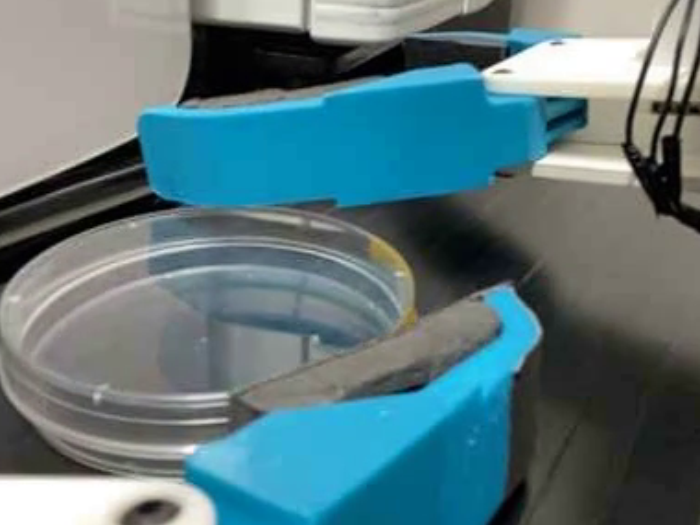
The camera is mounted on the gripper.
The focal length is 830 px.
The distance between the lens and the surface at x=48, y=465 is 17.4 cm.
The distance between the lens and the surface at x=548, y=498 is 15.8 cm.
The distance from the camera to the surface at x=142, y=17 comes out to 32.7 cm.
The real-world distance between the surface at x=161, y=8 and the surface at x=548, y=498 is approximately 25.8 cm.
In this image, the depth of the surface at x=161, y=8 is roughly 33.7 cm.
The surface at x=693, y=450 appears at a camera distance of 17.3 cm.
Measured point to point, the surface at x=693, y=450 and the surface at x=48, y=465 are 13.2 cm apart.
